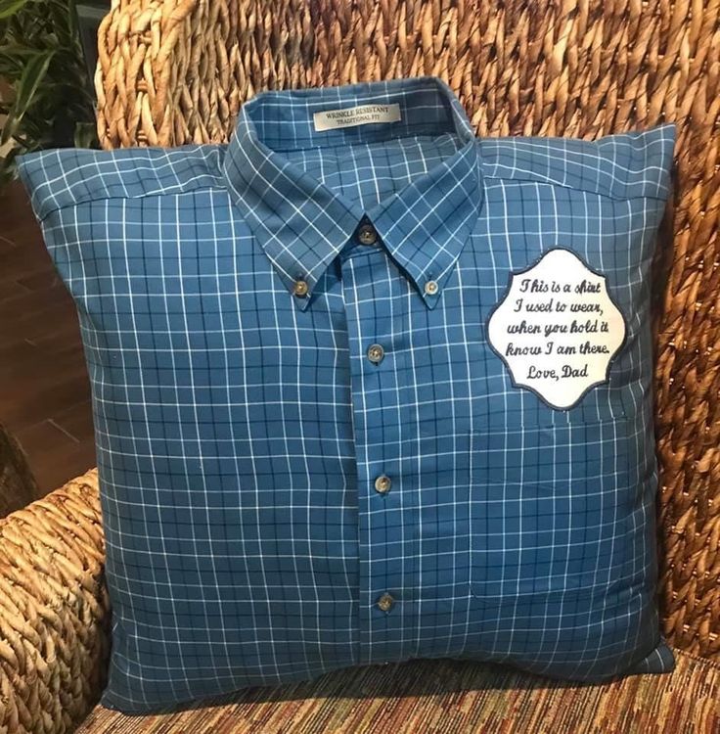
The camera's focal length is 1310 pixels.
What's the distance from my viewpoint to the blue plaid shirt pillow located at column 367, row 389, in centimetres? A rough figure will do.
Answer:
Maybe 87 centimetres.
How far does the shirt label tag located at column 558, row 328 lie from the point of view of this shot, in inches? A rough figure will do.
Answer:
About 35 inches.
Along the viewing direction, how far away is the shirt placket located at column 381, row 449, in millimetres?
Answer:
It's 880 millimetres away.
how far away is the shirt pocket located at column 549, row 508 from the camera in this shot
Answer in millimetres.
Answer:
Roughly 901 millimetres.
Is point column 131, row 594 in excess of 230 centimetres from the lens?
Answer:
No
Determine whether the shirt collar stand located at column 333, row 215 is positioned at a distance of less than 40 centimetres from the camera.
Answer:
No
